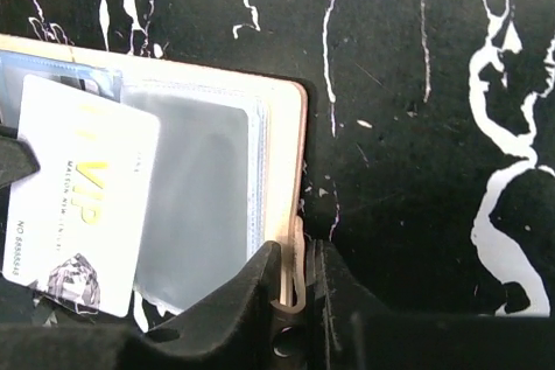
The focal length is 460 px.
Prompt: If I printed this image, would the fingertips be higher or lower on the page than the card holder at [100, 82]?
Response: lower

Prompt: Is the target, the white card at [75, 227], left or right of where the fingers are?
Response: left

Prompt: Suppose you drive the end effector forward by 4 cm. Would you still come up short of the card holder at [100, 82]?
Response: yes

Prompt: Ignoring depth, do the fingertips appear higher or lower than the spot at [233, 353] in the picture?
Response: higher

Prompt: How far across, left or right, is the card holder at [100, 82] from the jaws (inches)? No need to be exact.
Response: left: 3 in

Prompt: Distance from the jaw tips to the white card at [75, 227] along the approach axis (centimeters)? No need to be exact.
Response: about 2 cm

